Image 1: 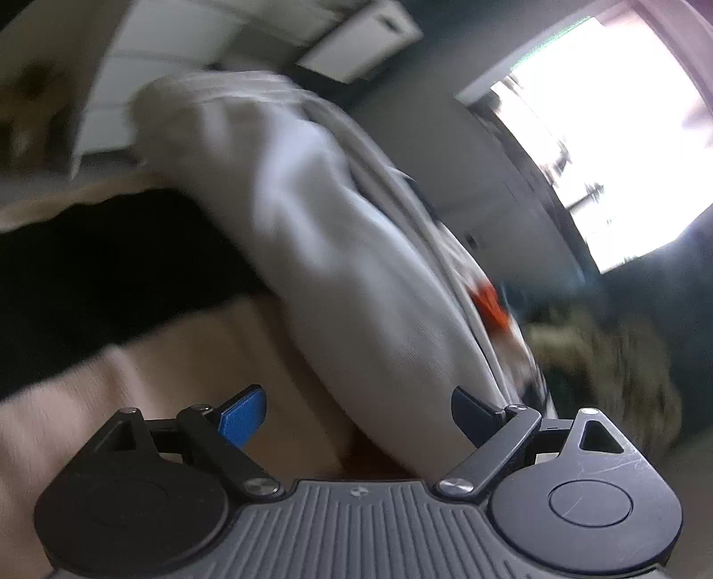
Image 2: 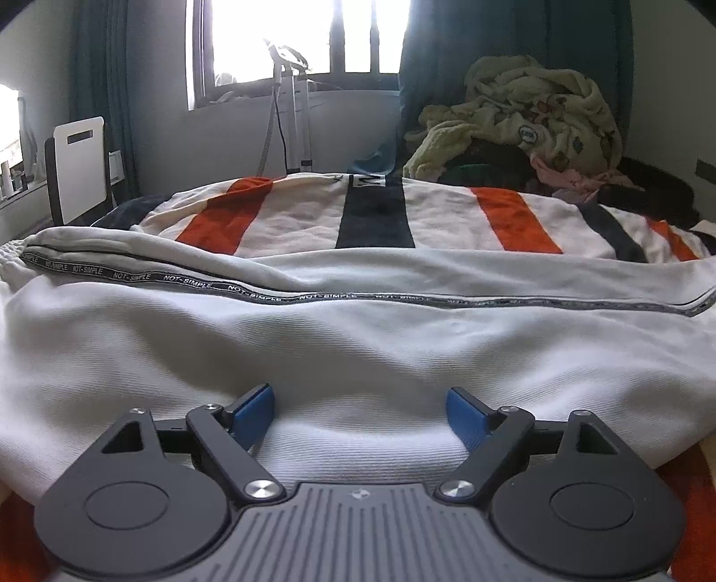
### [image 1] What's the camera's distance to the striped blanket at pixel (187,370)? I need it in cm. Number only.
14.1

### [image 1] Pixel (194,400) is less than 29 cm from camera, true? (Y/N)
Y

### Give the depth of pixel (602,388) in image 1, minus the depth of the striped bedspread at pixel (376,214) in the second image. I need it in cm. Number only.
67.3

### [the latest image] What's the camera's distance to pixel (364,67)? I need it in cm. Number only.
137.1

